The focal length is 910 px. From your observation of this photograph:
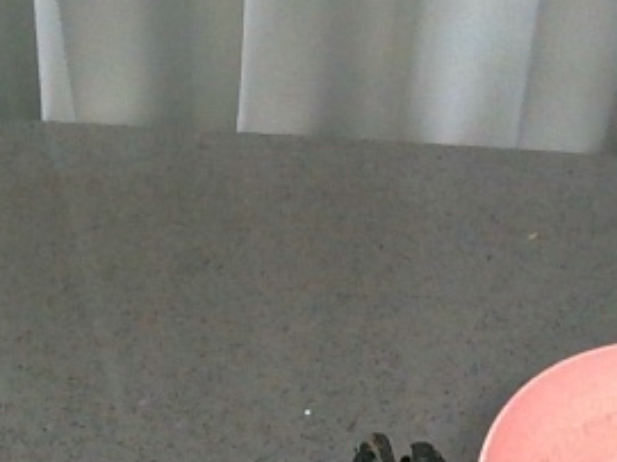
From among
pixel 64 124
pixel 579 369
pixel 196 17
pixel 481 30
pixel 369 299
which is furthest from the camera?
pixel 64 124

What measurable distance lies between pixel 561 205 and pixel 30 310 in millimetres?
341

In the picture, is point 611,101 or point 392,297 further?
point 611,101

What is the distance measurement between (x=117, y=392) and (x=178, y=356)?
39 mm

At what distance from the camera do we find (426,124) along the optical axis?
0.673 m

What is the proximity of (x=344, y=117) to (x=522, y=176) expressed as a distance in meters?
0.137

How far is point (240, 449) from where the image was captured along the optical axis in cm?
40.6

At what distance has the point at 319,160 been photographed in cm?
65.8

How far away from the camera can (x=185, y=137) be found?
0.687 m

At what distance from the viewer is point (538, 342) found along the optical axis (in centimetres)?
47.4

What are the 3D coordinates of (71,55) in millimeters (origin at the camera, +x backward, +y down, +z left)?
(-664, -126, 171)

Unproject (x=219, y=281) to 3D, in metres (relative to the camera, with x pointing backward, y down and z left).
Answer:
(-0.523, 0.029, 0.051)

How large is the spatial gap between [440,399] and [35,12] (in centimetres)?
43.8

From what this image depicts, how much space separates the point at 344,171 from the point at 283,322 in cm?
18.1

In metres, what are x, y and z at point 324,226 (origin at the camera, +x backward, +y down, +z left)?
(-0.577, -0.002, -0.010)

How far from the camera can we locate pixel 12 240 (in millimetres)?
560

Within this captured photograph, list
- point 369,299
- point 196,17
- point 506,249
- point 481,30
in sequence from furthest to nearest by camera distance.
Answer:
point 196,17, point 481,30, point 506,249, point 369,299

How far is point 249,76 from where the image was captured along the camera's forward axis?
0.656 m

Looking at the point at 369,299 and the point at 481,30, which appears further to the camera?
the point at 481,30

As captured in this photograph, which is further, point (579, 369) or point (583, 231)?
point (583, 231)

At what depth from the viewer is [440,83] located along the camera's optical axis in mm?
652

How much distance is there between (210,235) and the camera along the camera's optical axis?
1.856 feet

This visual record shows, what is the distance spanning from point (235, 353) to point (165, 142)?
0.860ft
